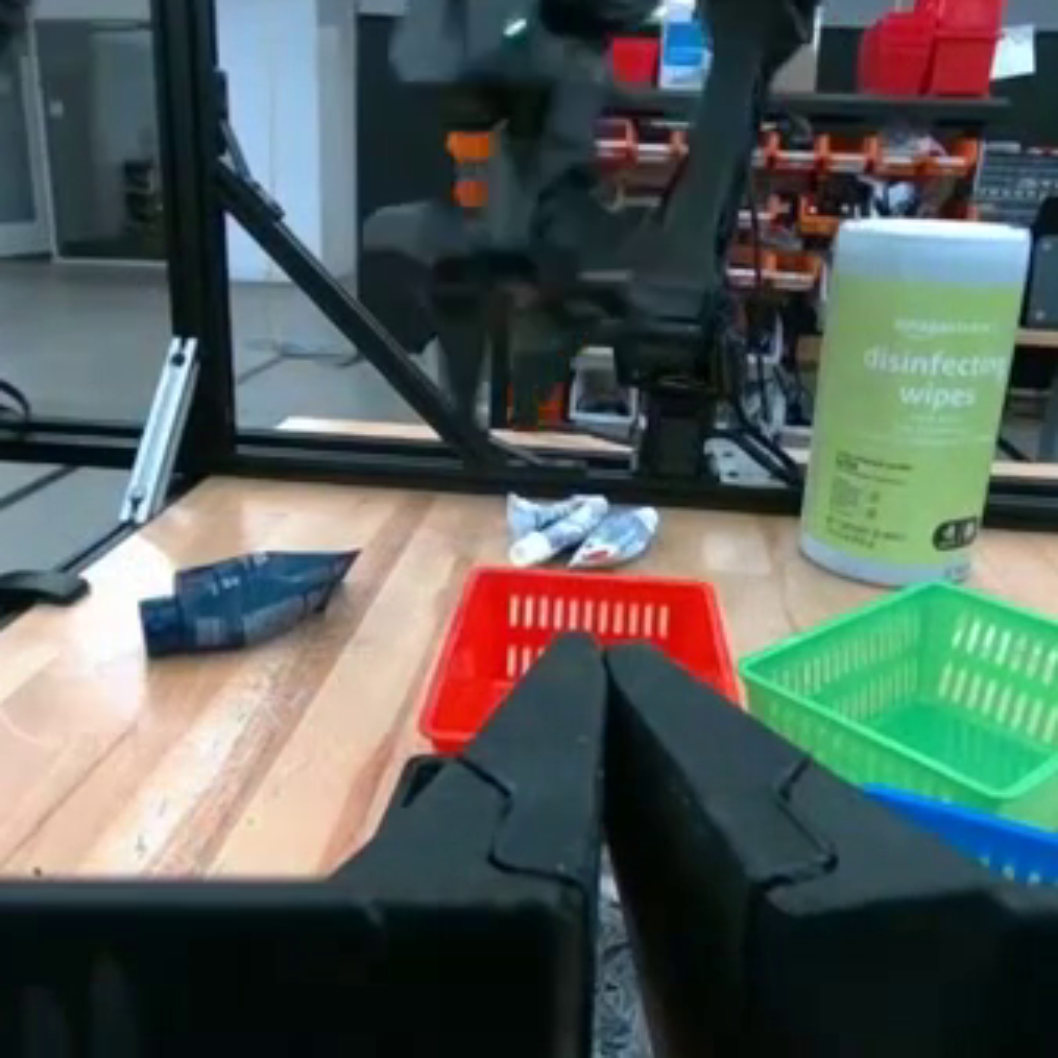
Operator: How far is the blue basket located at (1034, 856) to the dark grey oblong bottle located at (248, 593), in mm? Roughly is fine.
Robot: 383 mm
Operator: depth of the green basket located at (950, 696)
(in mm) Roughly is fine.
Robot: 485 mm
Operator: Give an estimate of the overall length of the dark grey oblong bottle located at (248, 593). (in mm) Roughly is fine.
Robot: 106 mm
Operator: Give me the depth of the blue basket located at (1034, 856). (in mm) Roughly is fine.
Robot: 301 mm
